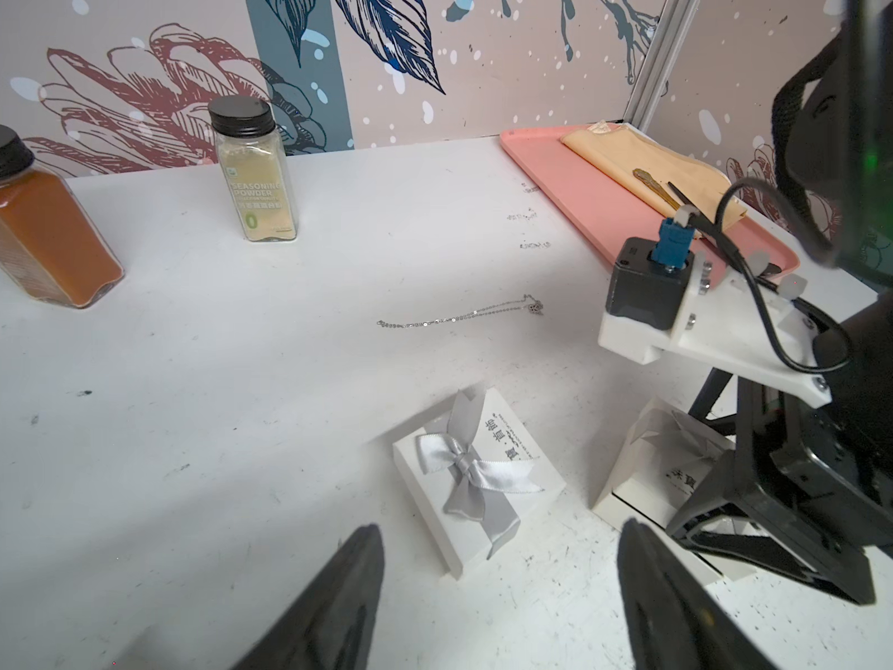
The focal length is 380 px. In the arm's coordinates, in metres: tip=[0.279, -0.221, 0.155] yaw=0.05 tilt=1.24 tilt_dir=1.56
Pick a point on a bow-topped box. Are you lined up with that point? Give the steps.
Bow-topped box: at (481, 478)
Where the gripper would land, going straight down: (449, 632)
Error right in the image ≈ 0.008 m
Error up in the image ≈ 0.059 m
Image right, in the arm's axes = (cos(yaw), sin(yaw)) = (cos(0.05), sin(0.05)) = (0.999, 0.050)
Image up, in the arm's axes = (-sin(yaw), cos(yaw)) = (-0.050, 0.999)
Move = error right × image right + error up × image up = 0.008 × (0.999, 0.050) + 0.059 × (-0.050, 0.999) = (0.005, 0.059) m
Target = tip + move = (0.279, -0.221) + (0.005, 0.059) = (0.284, -0.162) m
Length of the move = √(0.005² + 0.059²) = 0.059 m
Lined up (within 0.02 m)? 0.059 ≥ 0.02, so no
